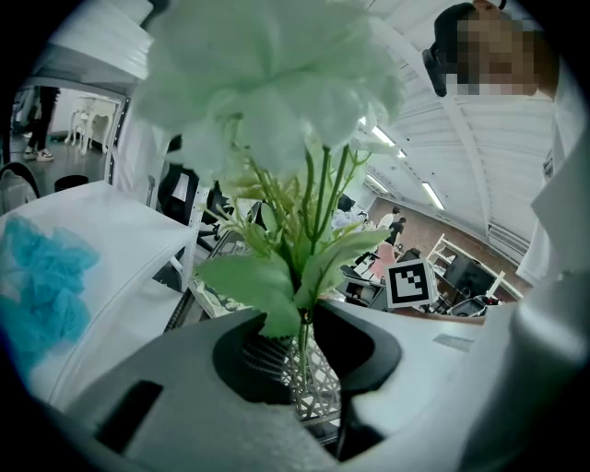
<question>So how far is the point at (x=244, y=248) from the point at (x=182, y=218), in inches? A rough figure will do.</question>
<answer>They're about 24 inches apart.</answer>
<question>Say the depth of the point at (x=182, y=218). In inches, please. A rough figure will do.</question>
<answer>About 28 inches.</answer>
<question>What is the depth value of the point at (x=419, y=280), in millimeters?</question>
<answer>Somewhere near 153 millimeters.</answer>
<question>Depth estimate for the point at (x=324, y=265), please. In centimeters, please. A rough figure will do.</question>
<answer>It's about 9 centimeters away.</answer>
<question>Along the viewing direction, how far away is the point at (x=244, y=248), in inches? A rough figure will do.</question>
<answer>Around 19 inches.</answer>
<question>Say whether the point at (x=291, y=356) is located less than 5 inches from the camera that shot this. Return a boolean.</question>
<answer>False</answer>
